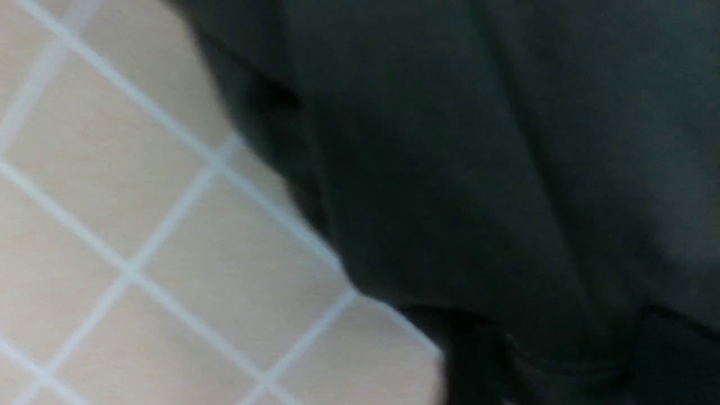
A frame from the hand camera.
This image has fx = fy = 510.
- Estimate depth: the point at (59, 25). Roughly is fine.
- 0.12 metres
- Can you tell how far the point at (12, 220) is from the camera? Roughly is fine.
- 0.14 metres
- what's the real distance the point at (12, 220) to the point at (81, 199)
Roughly is fine.
- 0.02 metres
- How far is the point at (327, 296) from where the picture was taken? Roughly is fine.
- 0.13 metres
- What's the depth to the point at (81, 199)? Roughly is fine.
- 0.13 metres
